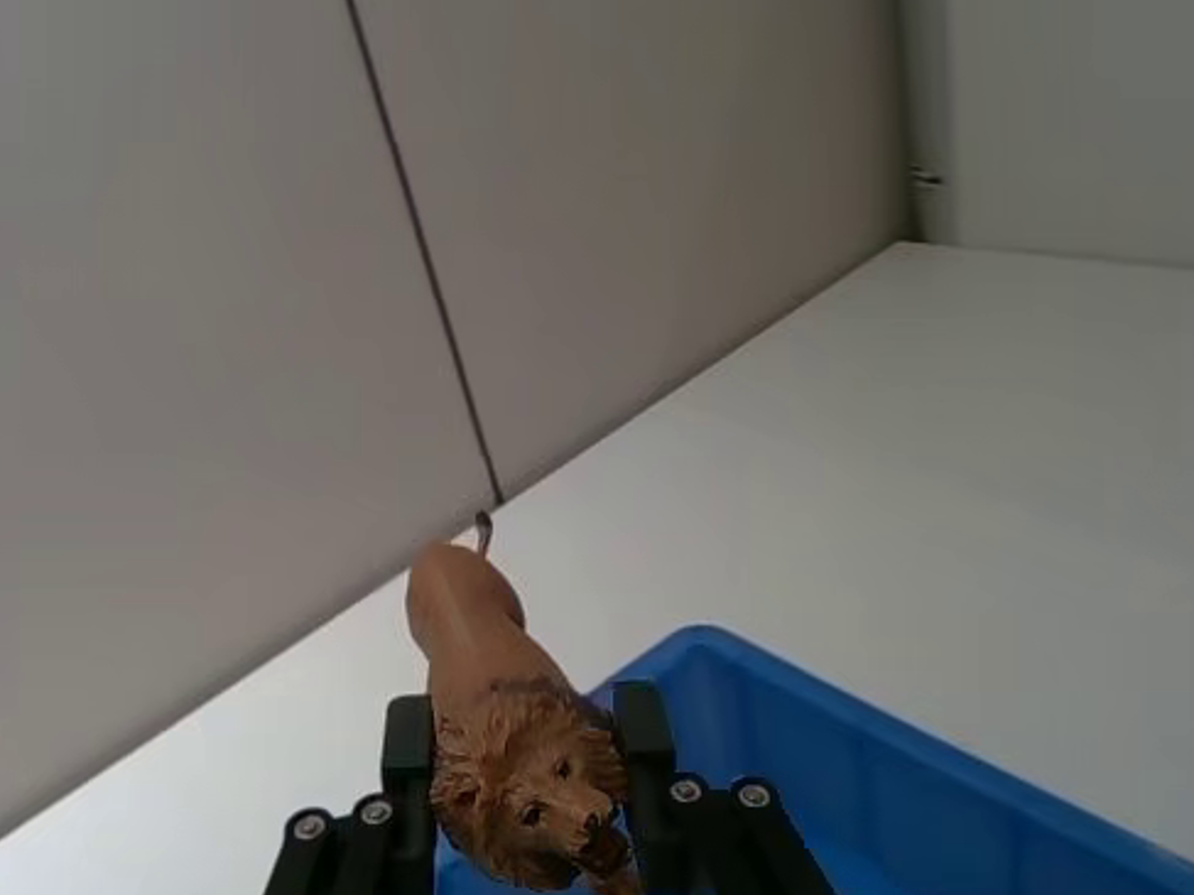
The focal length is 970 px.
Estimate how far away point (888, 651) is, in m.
0.40
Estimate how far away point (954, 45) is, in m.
0.68
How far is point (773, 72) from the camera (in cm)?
65.1
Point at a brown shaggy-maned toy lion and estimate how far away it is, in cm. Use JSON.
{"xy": [530, 778], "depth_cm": 15.8}
